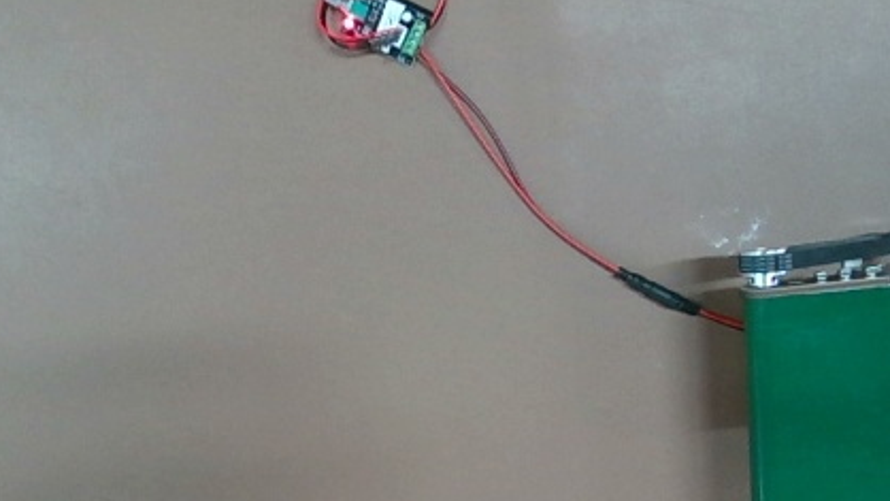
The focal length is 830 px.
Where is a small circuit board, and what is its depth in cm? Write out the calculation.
Location: (386, 18)
Opposite edges: (347, 3), (420, 39)
Span in pixels = √((420 - 347)² + (39 - 3)²) = 81 px
Actual span ≈ 5.0 cm
Distance from the camera = focal length × actual span / span in pixels = 830 × 5.0 / 81 = 51.2 cm
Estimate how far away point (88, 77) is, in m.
0.526
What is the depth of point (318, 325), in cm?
55.4
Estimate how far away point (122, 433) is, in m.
0.572
